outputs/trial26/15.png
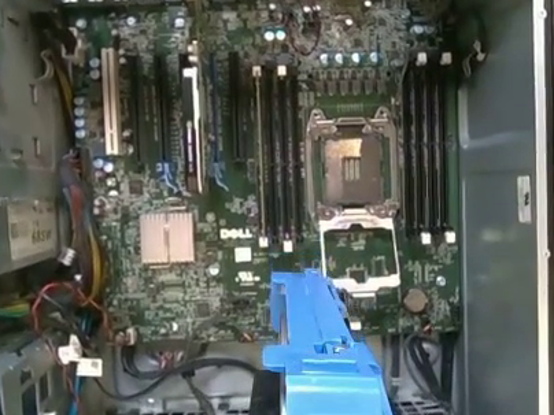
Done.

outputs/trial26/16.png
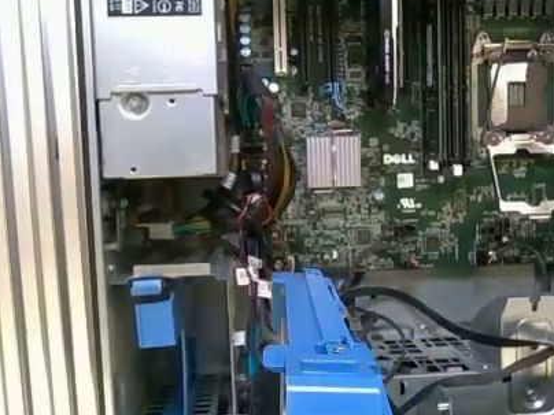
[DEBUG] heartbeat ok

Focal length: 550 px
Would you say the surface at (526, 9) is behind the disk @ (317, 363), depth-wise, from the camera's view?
Yes.
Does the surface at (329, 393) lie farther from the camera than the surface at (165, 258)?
No.
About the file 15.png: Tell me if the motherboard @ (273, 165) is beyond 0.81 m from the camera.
No.
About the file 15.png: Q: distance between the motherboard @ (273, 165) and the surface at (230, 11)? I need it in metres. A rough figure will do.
0.14 m.
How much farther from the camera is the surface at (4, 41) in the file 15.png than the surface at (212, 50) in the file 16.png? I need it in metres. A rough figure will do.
0.05 m.
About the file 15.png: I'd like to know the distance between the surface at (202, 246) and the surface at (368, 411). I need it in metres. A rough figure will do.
0.37 m.
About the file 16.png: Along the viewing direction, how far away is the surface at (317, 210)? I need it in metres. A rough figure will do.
0.46 m.
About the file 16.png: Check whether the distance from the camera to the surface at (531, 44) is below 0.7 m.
Yes.
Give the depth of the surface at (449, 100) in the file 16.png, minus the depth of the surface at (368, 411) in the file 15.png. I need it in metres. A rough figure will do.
0.35 m.
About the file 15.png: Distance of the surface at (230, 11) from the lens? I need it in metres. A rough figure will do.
0.46 m.
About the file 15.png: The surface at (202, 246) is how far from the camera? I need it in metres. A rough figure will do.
0.47 m.
